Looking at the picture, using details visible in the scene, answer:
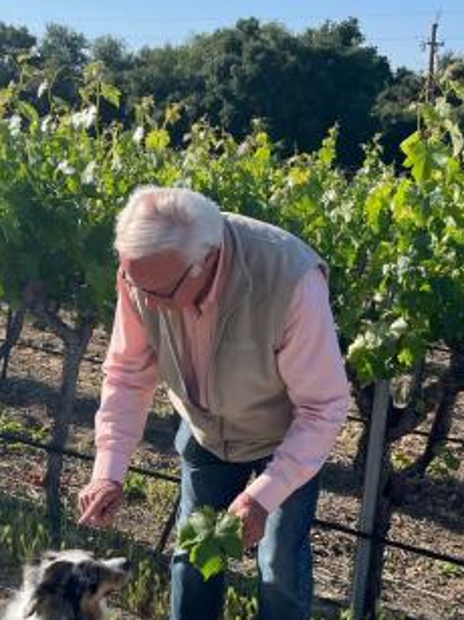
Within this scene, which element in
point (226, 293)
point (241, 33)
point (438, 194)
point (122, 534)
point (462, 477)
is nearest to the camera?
point (226, 293)

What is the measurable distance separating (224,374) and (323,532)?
3449 millimetres

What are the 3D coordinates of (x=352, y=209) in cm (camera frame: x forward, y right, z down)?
(630, 71, -60)

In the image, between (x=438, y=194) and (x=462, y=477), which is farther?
(x=462, y=477)

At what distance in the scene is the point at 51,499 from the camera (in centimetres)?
609

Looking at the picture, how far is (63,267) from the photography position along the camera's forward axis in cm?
616

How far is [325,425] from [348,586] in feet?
9.25

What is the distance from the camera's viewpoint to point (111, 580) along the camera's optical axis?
3.42 m

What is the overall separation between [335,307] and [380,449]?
2.89 feet

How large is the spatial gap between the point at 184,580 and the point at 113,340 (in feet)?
3.46

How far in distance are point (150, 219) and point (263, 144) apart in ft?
19.7

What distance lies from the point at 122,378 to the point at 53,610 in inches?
35.7

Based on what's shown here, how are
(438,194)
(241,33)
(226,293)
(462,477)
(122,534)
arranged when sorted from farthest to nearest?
1. (241,33)
2. (462,477)
3. (122,534)
4. (438,194)
5. (226,293)

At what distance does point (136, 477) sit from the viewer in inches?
277

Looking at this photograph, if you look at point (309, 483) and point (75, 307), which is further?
point (75, 307)

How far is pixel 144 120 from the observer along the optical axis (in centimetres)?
786

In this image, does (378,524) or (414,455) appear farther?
(414,455)

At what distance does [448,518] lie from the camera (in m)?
7.29

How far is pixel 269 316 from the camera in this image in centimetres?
338

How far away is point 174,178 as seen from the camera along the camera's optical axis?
6.80m

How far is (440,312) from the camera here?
5.00 metres

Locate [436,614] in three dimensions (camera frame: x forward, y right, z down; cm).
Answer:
(565, 114, 169)

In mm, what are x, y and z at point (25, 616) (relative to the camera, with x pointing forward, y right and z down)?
(3398, -712, 1057)
